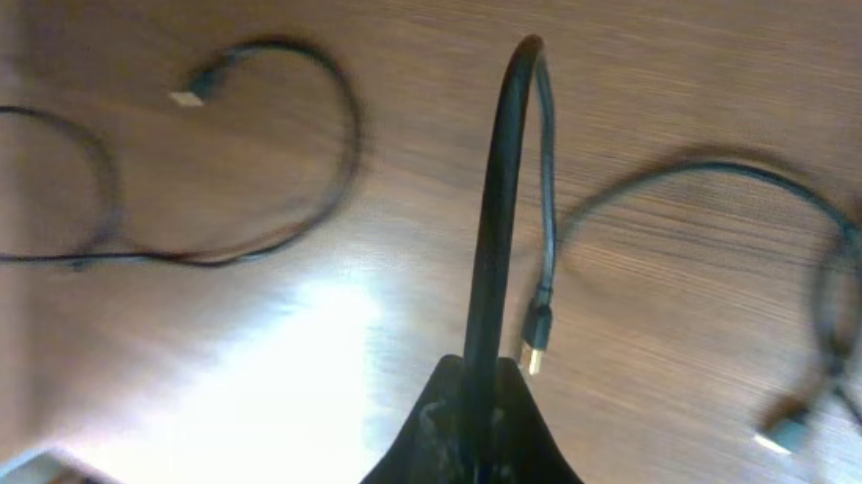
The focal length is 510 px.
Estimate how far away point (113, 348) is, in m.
0.467
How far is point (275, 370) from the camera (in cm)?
40.9
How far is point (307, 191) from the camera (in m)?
0.367
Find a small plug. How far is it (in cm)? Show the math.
Position in the image: (784, 436)
Edge pixels: (767, 447), (808, 422)
Span in the image = √((808 - 767)² + (447 - 422)²) = 48 px
Real span ≈ 2.8 cm
Distance = focal length · real span / span in the image = 510 · 2.8 / 48 = 29.8 cm
